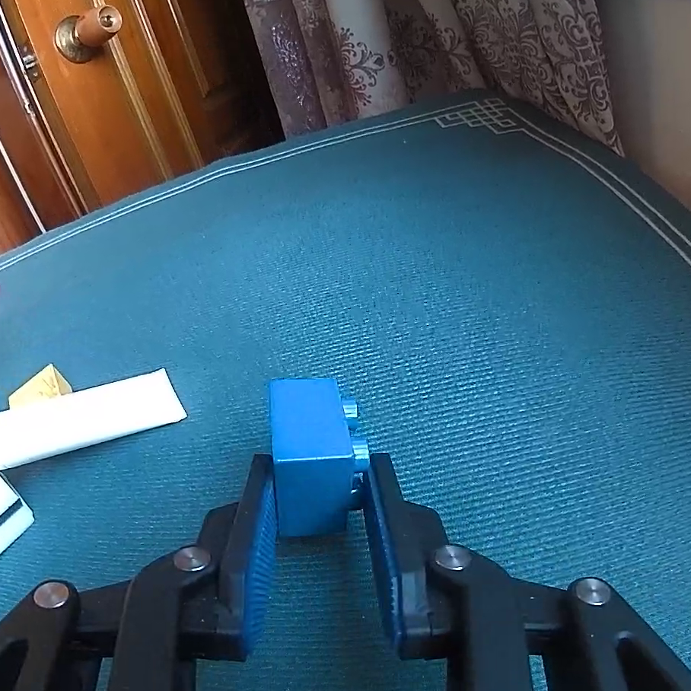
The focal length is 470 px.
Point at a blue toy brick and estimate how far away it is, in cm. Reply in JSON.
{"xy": [310, 455], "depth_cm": 10.6}
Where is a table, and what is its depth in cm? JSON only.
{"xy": [552, 314], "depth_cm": 17.3}
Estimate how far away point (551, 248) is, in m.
0.204
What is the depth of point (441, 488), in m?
0.136
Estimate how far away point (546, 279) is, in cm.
19.0
